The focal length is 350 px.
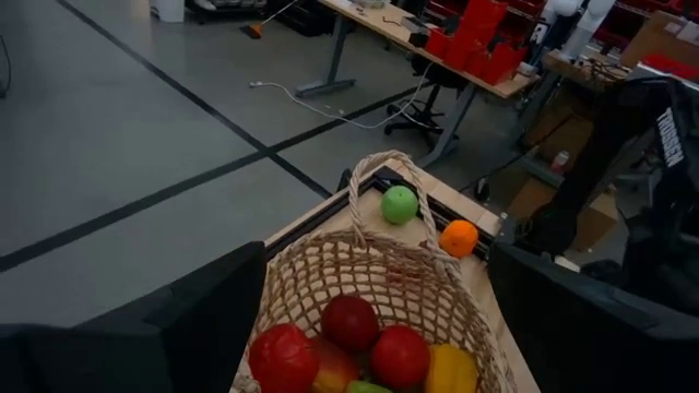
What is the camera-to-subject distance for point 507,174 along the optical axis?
2.96m

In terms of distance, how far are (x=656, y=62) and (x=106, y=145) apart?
10.813 feet

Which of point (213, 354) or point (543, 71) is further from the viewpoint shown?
point (543, 71)

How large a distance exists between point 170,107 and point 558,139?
2660 mm

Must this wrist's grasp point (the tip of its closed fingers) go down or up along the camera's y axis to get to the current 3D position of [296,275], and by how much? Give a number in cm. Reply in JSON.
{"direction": "down", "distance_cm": 8.0}

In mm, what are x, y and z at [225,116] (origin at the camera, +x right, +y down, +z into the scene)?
(-893, -589, 2491)

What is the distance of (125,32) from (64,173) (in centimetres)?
191.2

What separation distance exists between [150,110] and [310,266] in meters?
2.31

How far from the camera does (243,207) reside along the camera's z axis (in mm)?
1887

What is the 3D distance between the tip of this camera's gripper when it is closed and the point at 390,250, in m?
0.36

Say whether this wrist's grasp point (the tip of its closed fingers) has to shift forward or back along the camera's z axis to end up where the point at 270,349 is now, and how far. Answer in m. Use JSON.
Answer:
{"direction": "forward", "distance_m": 0.255}

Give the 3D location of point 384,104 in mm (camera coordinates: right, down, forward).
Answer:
(317, -912, 3383)

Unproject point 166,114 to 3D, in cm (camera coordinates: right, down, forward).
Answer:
(-122.0, -56.3, 231.2)

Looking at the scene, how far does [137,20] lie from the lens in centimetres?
325.4

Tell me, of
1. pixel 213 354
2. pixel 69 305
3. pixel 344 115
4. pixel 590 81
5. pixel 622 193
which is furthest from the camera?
pixel 622 193

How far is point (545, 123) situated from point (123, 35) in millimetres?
3419

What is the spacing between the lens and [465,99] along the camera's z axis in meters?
2.46

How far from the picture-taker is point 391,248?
1.502ft

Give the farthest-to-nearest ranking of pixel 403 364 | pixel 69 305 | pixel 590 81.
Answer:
pixel 590 81 > pixel 69 305 > pixel 403 364

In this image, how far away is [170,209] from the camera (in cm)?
173.9

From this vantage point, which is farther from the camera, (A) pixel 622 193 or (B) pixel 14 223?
(A) pixel 622 193

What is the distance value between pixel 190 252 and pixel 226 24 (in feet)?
10.22

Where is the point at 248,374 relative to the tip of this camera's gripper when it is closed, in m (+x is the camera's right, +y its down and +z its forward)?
(-0.089, 0.116, 0.160)

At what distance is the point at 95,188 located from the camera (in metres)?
1.70

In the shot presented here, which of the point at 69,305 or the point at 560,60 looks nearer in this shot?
the point at 69,305

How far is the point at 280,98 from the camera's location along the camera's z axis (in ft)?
9.53

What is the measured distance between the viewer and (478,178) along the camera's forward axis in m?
2.78
